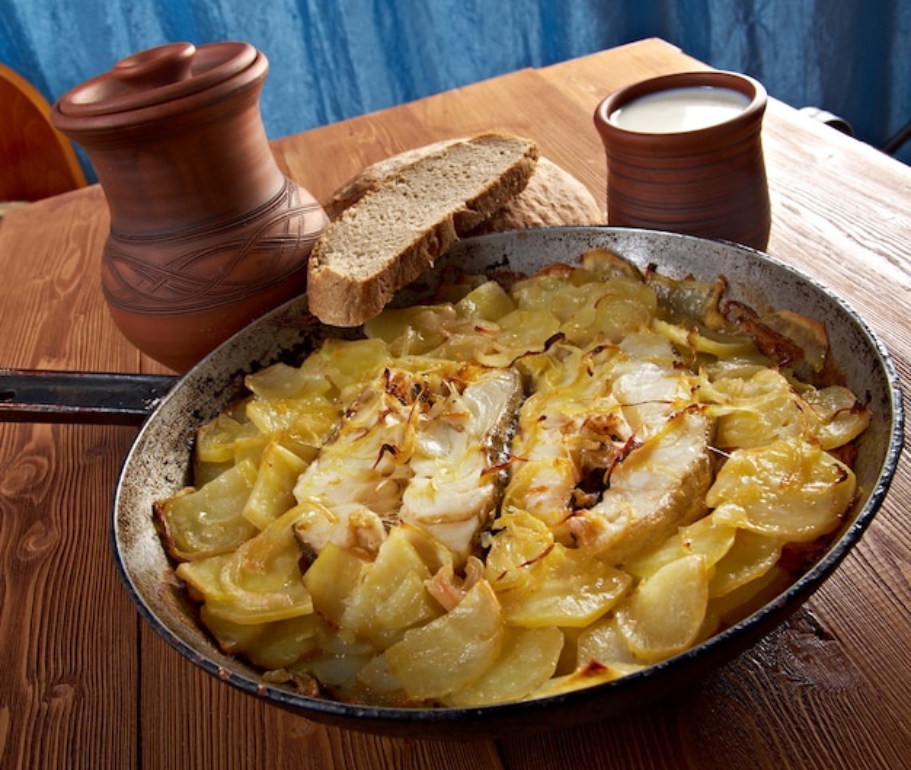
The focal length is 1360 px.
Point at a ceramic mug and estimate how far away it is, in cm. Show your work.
Location: (687, 156)
Opposite edges: (617, 90), (769, 229)
Apparent size = sqrt((769 - 617)^2 + (229 - 90)^2) = 206 px
Actual size: about 10.7 cm
Depth = focal length * actual size / apparent size = 1360 * 10.7 / 206 = 70.6 cm
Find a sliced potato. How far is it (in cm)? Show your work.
Location: (785, 489)
Opposite edges: (710, 488), (853, 492)
Apparent size = sqrt((853 - 710)^2 + (492 - 488)^2) = 143 px
Actual size: about 5.9 cm
Depth = focal length * actual size / apparent size = 1360 * 5.9 / 143 = 56.1 cm
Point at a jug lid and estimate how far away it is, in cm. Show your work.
Location: (157, 77)
Opposite edges: (57, 106), (256, 50)
Apparent size = sqrt((256 - 57)^2 + (106 - 50)^2) = 207 px
Actual size: about 10.4 cm
Depth = focal length * actual size / apparent size = 1360 * 10.4 / 207 = 68.3 cm
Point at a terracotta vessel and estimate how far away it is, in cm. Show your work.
Location: (189, 197)
Opposite edges: (163, 45), (216, 345)
Apparent size = sqrt((216 - 163)^2 + (345 - 45)^2) = 305 px
Actual size: about 15.8 cm
Depth = focal length * actual size / apparent size = 1360 * 15.8 / 305 = 70.5 cm
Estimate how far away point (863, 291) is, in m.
0.74
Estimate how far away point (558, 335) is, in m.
0.66
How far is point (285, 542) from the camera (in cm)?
59.5
